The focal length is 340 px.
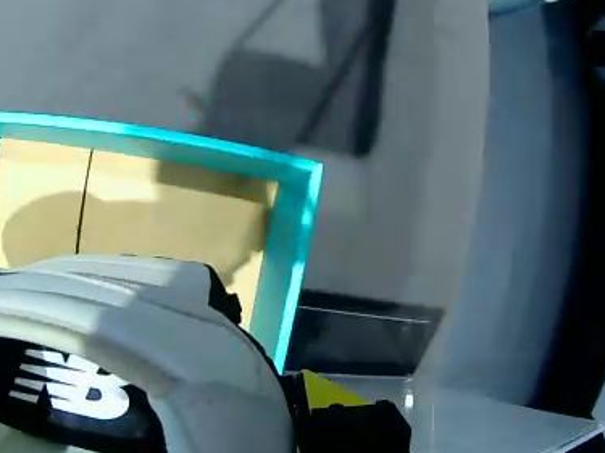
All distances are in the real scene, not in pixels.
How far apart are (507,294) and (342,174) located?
149.7 cm

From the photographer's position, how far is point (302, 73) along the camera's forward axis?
1.213 ft

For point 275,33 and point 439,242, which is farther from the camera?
point 439,242

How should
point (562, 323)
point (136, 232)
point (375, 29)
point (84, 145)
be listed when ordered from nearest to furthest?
point (84, 145) < point (136, 232) < point (375, 29) < point (562, 323)

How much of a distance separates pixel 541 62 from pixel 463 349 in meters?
1.68

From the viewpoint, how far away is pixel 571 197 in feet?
5.09

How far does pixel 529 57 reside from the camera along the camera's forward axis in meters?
1.44

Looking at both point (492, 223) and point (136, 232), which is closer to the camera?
point (136, 232)

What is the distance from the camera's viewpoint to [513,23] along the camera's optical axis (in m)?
1.41

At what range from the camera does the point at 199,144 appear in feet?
0.71

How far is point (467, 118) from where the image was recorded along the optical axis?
43.0cm

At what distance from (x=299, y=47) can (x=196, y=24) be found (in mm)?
125

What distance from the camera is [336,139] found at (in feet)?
1.27

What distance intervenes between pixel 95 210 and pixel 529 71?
203.6cm

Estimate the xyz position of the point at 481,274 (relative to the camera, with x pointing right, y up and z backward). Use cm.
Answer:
(82.2, -21.0, -140.3)

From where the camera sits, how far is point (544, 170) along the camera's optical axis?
1.48 meters

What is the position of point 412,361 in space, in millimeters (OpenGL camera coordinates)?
(157, -190, -439)

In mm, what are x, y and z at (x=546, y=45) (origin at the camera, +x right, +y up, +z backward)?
(1494, 1140, -1479)

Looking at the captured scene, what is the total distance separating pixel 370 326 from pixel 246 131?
28.0 centimetres

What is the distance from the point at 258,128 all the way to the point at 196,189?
9.5 cm

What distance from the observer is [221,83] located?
1.144ft

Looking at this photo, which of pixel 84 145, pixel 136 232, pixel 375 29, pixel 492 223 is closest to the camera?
pixel 84 145
